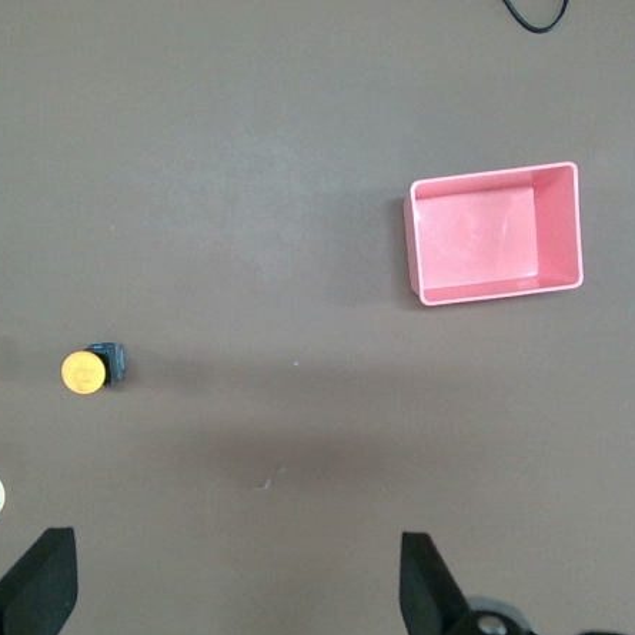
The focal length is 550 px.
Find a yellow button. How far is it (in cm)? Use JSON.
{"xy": [82, 370], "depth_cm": 49.2}
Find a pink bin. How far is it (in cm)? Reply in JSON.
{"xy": [491, 234], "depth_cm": 54.6}
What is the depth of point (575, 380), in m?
0.566
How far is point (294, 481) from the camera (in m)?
0.586
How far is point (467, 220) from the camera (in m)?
0.544
